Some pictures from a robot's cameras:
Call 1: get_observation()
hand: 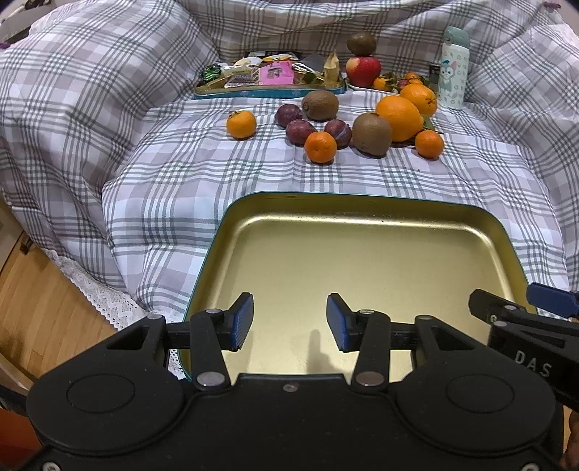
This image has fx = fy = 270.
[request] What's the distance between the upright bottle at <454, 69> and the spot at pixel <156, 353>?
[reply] ~642 millimetres.
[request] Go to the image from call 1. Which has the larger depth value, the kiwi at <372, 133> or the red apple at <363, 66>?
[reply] The red apple.
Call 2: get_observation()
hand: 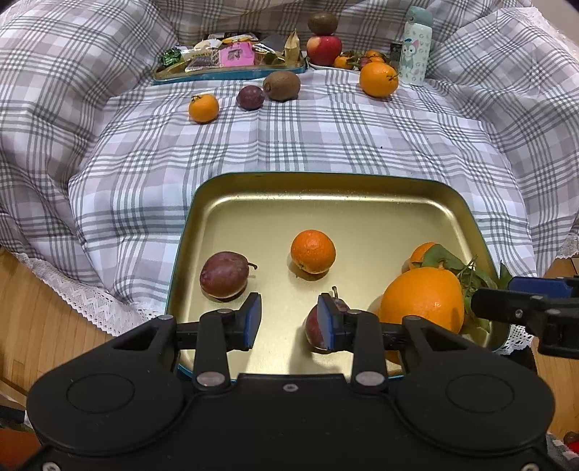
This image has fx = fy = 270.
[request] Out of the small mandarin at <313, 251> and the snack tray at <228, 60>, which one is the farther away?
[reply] The snack tray.
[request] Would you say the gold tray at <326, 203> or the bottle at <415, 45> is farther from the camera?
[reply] The bottle.
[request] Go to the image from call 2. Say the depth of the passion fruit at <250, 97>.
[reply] ~352 millimetres.
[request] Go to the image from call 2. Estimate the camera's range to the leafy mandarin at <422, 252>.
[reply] ~227 millimetres.
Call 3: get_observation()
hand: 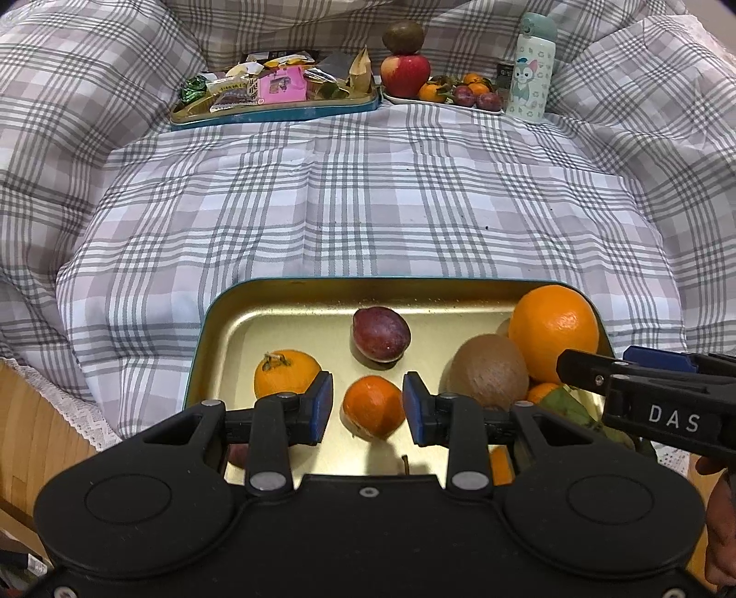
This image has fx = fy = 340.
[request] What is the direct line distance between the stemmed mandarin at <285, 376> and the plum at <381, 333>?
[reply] ~69 millimetres.
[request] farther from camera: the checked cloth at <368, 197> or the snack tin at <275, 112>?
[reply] The snack tin.
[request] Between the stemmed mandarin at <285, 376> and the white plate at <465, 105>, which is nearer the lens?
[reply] The stemmed mandarin.
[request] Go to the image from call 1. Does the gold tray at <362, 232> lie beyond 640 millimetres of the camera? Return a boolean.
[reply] False
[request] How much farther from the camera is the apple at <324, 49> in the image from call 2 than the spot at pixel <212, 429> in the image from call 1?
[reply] 408 millimetres.
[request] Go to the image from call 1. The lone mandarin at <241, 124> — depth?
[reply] ~354 millimetres.
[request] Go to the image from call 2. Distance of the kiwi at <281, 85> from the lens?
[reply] ~367 millimetres.
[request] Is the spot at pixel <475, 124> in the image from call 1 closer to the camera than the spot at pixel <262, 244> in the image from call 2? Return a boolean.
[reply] False
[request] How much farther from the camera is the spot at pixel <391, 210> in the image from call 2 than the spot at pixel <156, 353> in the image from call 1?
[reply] 225 millimetres.
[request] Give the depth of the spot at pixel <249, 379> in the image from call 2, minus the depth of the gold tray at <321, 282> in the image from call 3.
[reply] -186 millimetres.
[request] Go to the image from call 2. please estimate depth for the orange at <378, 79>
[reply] ~384 millimetres.
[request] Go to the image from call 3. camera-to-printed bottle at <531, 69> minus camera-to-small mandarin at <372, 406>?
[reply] ~207 millimetres.
